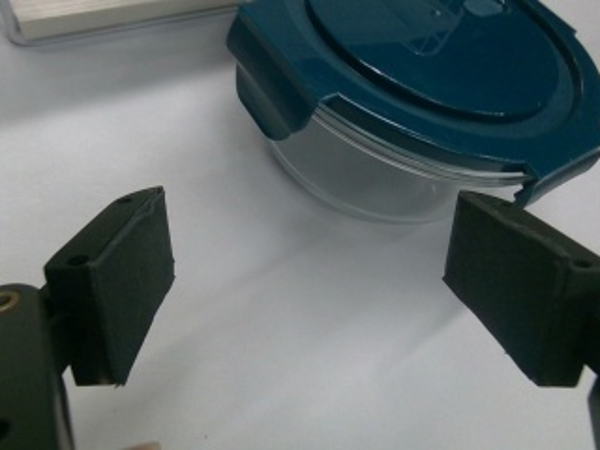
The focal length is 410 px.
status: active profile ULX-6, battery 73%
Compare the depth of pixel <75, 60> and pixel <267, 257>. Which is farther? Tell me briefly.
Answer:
Between pixel <75, 60> and pixel <267, 257>, the more distant from the lens is pixel <75, 60>.
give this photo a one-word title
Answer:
container
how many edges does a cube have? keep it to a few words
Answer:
twelve edges
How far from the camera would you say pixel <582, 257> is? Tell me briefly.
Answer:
The distance from the camera to pixel <582, 257> is 77 mm.
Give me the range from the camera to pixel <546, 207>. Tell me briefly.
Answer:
From where the picture was taken, pixel <546, 207> is about 229 mm away.
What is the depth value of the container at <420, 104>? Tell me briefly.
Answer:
The z-distance from the camera to the container at <420, 104> is 135 mm.
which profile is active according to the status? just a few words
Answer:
profile ULX-6
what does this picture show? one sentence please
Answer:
an open black gripper is in front of a clear container with a dark blue lid on a white surface.
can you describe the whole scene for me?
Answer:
a round clear container with a dark blue clip-on lid sits on a white surface. two black gripper fingers reach in from the left and right, open with nothing between them. part of a pale, light-coloured object in a clear edge or tray shows at the top left.
